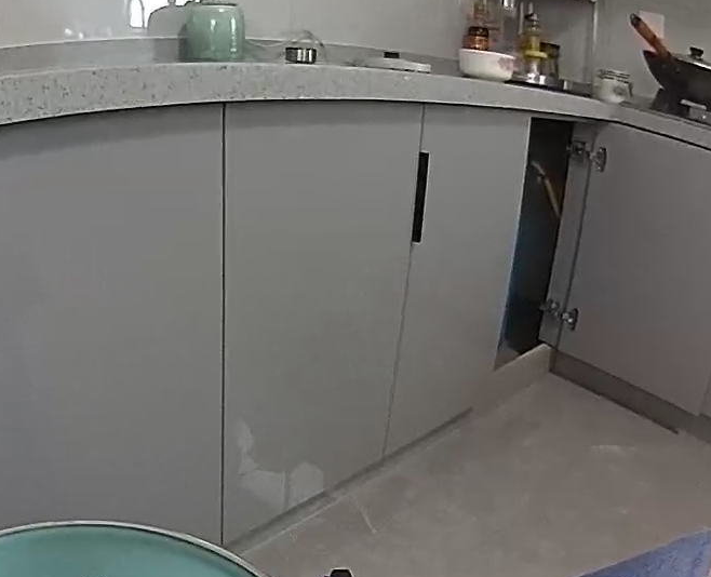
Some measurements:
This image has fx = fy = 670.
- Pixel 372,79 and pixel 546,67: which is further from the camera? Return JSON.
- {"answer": "pixel 546,67"}
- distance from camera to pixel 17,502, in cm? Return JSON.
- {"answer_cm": 65.6}
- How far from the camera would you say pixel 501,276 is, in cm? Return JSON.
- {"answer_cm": 141.5}
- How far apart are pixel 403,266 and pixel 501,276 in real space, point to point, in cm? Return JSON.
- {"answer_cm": 38.5}
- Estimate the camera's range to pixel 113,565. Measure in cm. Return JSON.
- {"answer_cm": 28.7}
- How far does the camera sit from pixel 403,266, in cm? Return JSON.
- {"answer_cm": 110.9}
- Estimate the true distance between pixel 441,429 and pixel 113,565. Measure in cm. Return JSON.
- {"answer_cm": 125.0}
